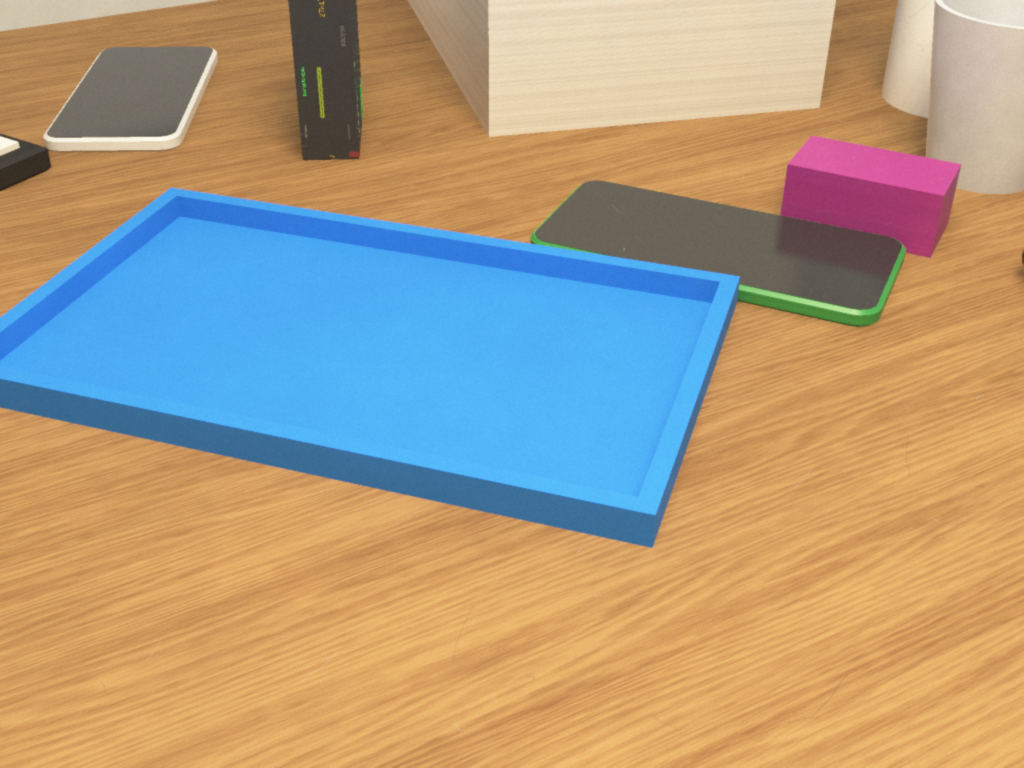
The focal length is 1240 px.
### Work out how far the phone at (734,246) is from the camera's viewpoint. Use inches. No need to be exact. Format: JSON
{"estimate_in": 22}

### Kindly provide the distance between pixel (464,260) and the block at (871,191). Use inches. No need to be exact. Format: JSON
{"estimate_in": 7}

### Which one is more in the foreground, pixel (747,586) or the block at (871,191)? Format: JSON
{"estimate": "pixel (747,586)"}

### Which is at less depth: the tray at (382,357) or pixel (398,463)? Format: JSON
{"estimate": "pixel (398,463)"}

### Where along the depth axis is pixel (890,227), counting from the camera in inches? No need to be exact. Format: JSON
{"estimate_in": 23}

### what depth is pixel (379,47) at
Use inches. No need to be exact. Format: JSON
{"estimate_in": 32}

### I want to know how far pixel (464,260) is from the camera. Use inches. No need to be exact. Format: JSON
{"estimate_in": 22}

